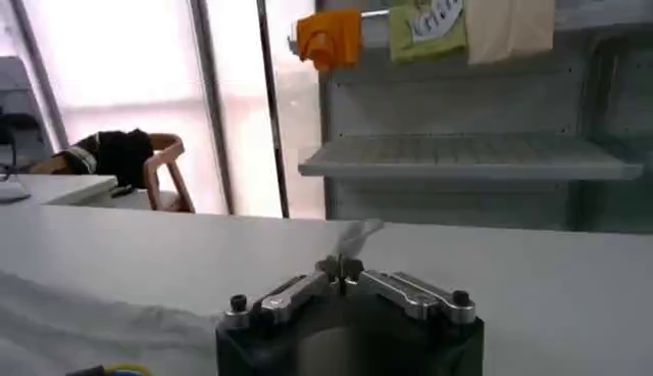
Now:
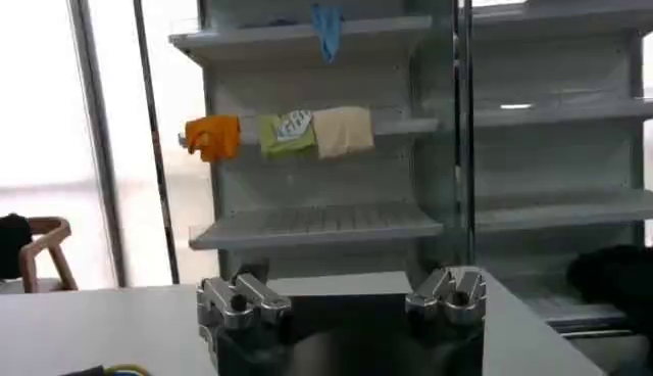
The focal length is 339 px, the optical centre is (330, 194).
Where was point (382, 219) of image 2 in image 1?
[538, 153]
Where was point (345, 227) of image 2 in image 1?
[486, 160]
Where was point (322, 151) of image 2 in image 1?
[474, 55]
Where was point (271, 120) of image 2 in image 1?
[406, 13]
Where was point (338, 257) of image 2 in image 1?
[462, 197]
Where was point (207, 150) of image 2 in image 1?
[322, 56]
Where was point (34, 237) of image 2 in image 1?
[154, 152]
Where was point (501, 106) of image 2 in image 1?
out of view
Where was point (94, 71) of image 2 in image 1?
out of view
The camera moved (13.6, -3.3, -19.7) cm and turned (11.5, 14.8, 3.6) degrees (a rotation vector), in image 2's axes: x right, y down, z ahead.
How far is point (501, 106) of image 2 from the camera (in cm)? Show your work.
Match in image 1: out of view, so can't triangulate
Estimated depth ≈ 148.9 cm
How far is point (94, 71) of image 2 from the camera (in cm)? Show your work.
Match in image 1: out of view, so can't triangulate
Estimated depth ≈ 174.6 cm
